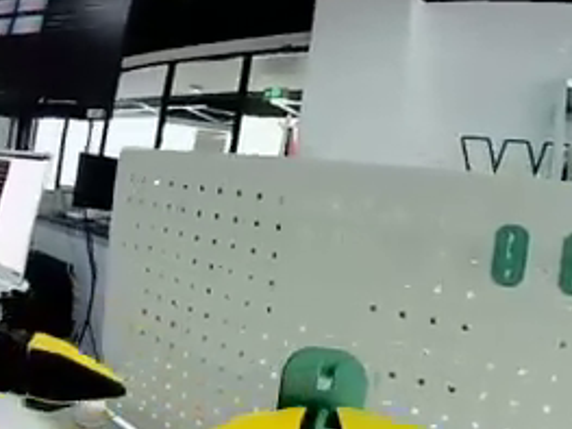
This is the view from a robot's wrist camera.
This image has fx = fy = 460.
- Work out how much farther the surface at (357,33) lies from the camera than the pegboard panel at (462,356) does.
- 2.58 m
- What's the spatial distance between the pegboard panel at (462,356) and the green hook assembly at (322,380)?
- 0.24 m
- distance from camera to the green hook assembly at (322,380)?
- 0.13 m
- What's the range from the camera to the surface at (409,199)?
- 0.35 m
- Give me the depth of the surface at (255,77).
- 4.25 m
